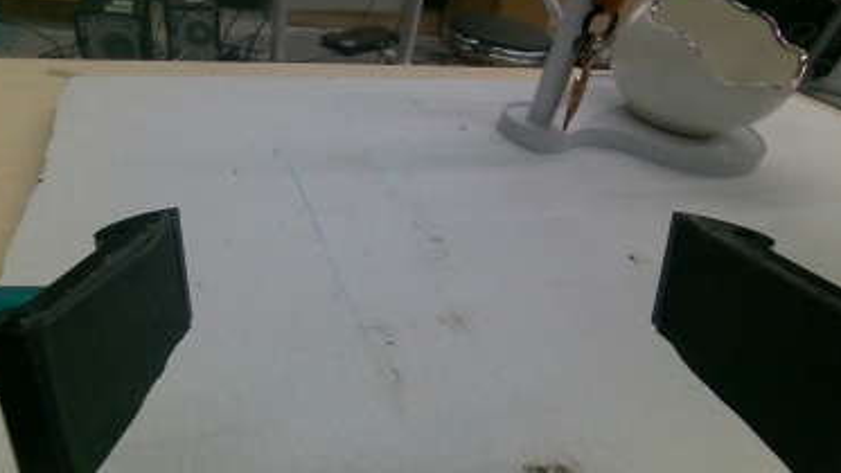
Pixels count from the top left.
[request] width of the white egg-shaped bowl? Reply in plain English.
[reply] 12.6 cm, roughly.
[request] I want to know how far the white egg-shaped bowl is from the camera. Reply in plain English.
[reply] 35.0 cm.
